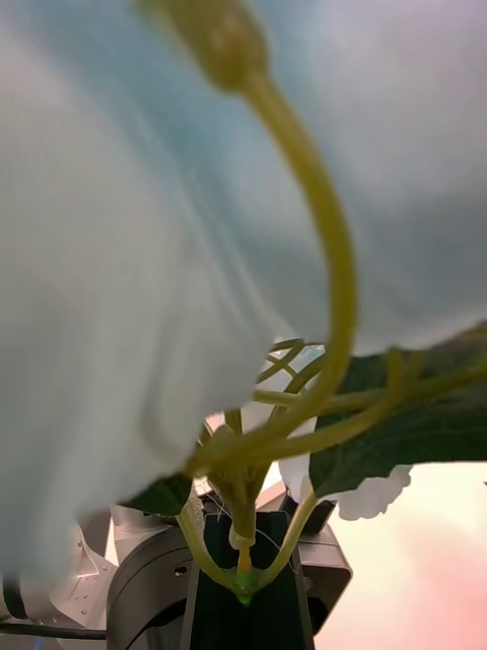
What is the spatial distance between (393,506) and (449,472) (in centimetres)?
8.2

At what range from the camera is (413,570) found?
0.41 m

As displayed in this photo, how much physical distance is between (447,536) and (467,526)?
0.02 metres

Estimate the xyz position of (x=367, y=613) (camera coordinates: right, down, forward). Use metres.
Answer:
(0.129, 0.286, 0.392)

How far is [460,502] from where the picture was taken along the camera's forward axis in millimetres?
450

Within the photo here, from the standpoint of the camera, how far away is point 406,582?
402 mm

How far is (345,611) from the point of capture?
40.5 cm

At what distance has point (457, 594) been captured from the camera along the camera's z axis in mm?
371

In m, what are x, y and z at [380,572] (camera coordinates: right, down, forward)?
(0.153, 0.263, 0.422)

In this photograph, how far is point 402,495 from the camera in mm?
496

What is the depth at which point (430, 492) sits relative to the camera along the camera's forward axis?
0.48 meters

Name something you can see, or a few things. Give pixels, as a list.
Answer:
- pale-blue flower (122, 254)

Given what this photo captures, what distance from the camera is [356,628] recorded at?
15.20 inches
